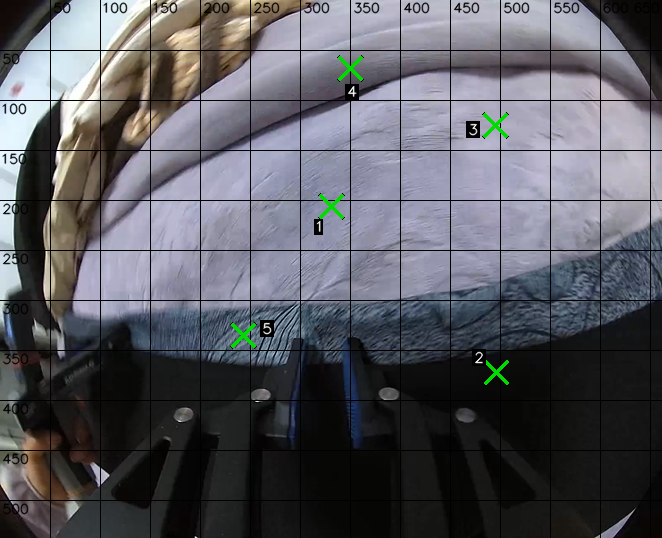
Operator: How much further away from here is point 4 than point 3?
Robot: 1.4 in.
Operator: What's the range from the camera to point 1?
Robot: 5.1 in.
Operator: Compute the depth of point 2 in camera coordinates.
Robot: 3.4 in.
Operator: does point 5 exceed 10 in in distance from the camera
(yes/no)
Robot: No.
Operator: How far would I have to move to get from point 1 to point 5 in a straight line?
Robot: 3.3 in.
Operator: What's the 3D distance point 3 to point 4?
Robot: 4.1 in.
